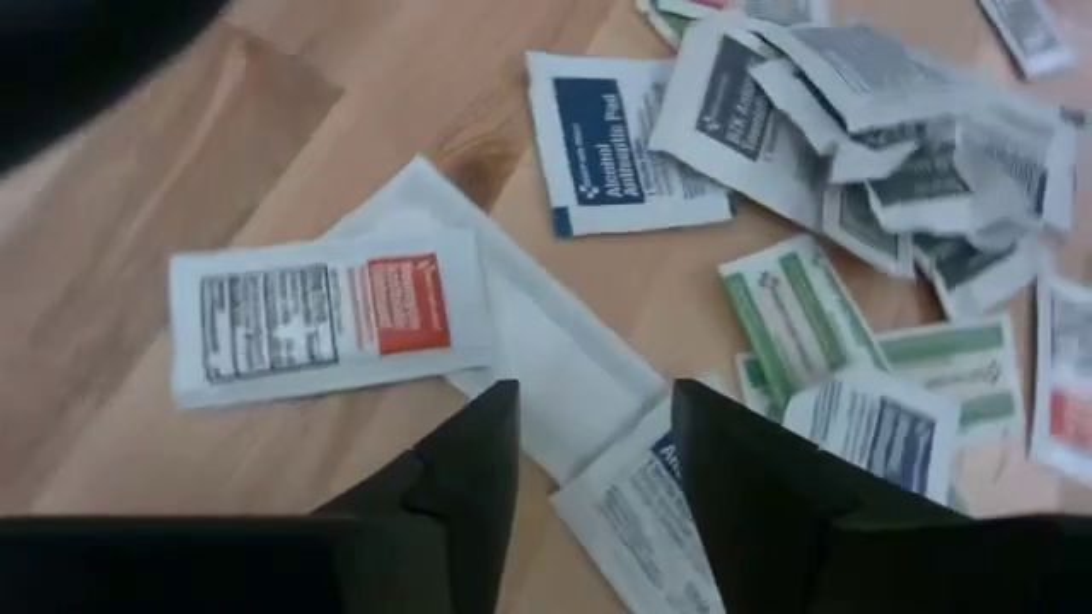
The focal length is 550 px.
the orange label at (403, 278) width	1.5cm
